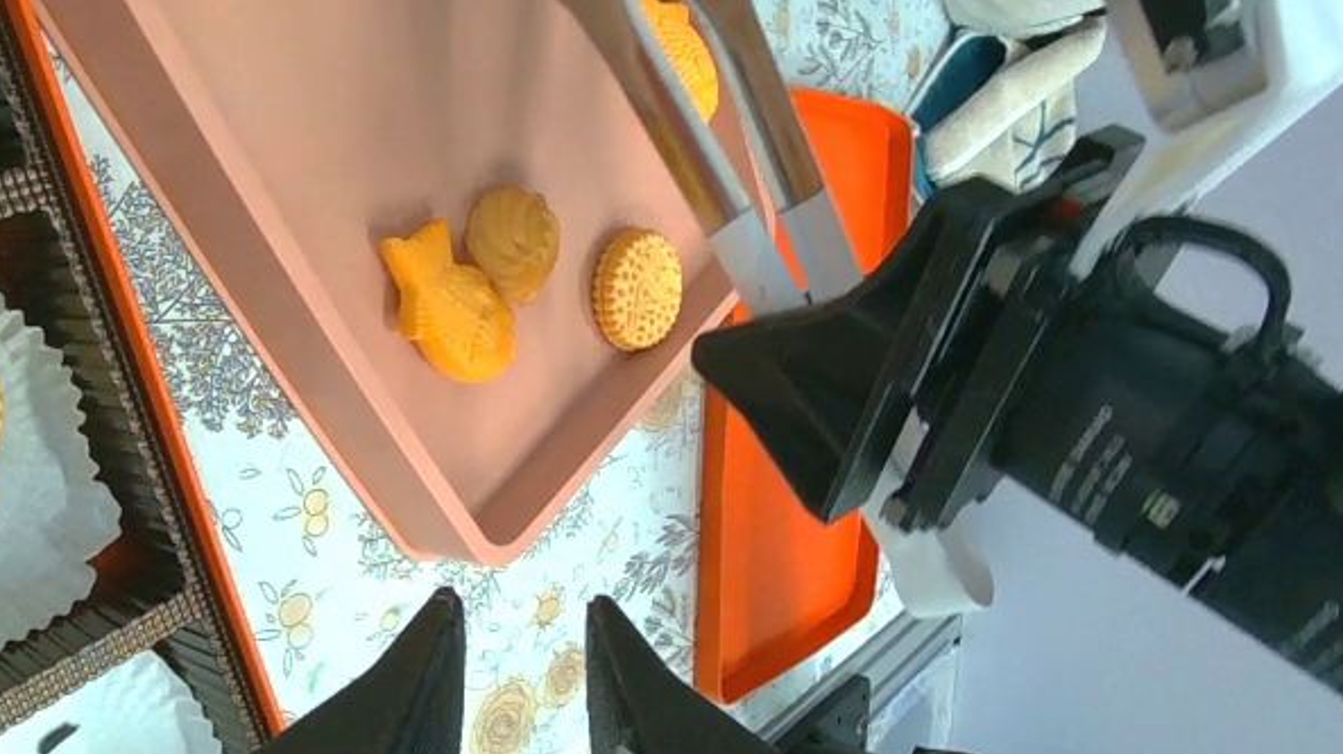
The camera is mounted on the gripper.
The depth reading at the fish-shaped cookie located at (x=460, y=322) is 31.2 centimeters.
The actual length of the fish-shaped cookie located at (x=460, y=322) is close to 5.6 centimeters.
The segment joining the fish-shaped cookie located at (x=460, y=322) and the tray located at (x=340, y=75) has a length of 8.1 centimeters.
